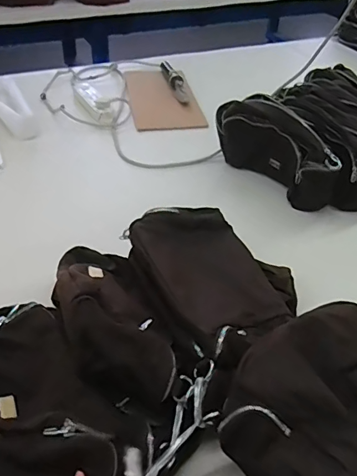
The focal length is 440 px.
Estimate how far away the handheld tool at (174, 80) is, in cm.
129.1
